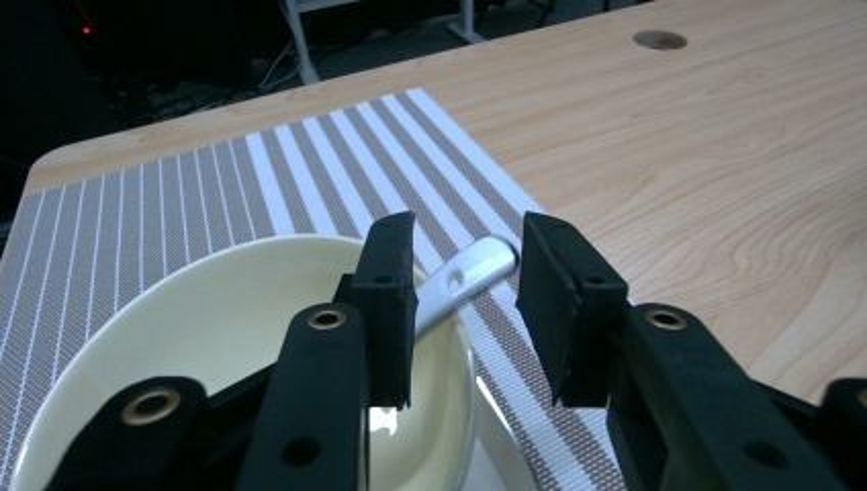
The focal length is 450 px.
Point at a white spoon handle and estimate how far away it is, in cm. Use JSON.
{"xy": [471, 275], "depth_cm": 13.3}
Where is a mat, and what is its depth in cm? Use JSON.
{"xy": [203, 193], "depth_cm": 29.8}
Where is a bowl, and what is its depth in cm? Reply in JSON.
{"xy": [185, 338], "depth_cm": 16.0}
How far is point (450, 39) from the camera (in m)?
2.032
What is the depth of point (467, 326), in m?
0.213
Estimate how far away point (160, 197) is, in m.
0.298
